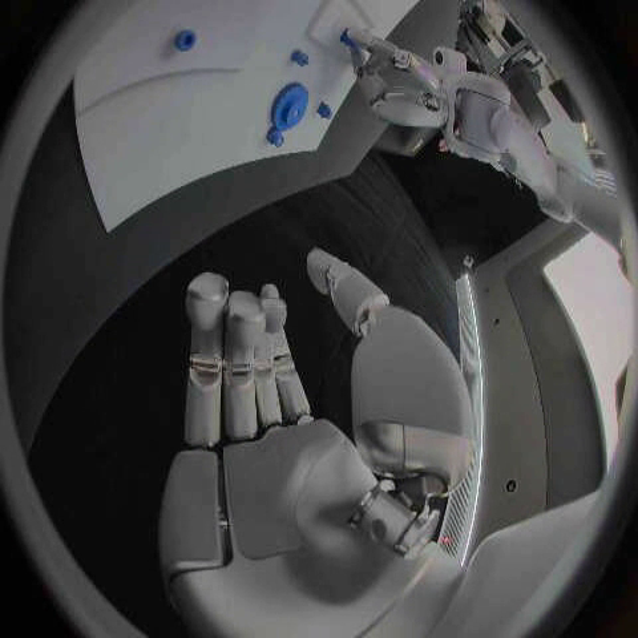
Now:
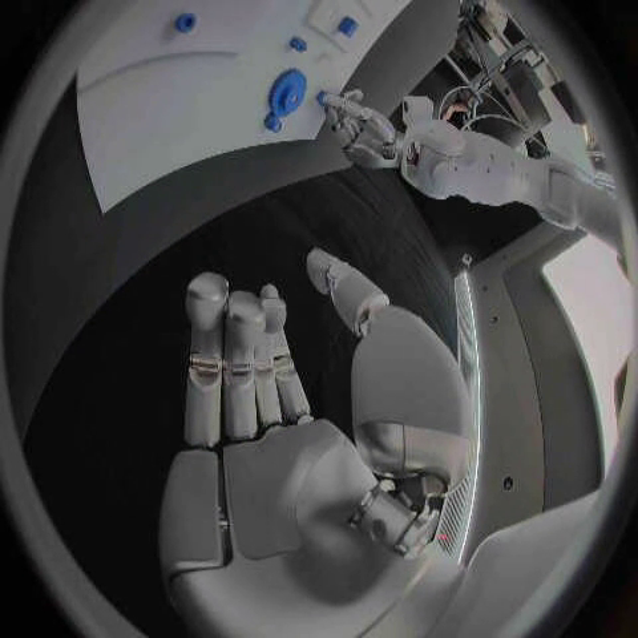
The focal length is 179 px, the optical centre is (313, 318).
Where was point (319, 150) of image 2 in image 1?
[321, 161]
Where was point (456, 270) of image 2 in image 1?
[457, 272]
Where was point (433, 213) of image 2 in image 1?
[434, 216]
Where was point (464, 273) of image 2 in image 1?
[466, 274]
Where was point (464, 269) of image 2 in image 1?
[465, 270]
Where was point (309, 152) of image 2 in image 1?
[310, 162]
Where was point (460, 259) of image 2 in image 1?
[461, 261]
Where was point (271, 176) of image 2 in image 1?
[274, 186]
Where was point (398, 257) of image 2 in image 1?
[399, 260]
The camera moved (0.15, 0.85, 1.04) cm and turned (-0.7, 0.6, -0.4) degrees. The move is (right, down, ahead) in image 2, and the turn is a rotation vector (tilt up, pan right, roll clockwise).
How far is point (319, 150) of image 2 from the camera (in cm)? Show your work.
Match in image 1: (321, 161)
Lens distortion: too large to triangulate
Estimated depth: about 38.3 cm
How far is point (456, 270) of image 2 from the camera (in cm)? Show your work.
Match in image 1: (457, 272)
Lens distortion: too large to triangulate
Estimated depth: about 261.9 cm
